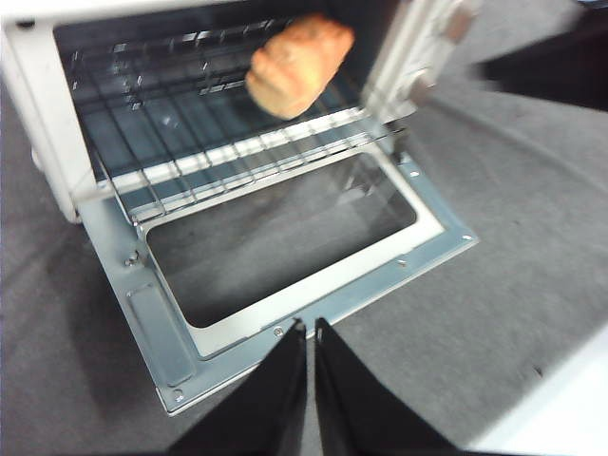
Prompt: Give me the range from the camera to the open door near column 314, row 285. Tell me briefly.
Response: It's 332mm away.

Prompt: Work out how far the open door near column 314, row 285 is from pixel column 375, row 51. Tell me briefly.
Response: Roughly 204mm in a straight line.

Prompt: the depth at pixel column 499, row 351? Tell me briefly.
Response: Around 390mm.

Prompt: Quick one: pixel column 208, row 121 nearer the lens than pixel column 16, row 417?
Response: No.

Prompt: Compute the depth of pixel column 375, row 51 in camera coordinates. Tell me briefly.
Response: I'd estimate 367mm.

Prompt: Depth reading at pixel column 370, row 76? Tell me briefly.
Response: Maybe 387mm.

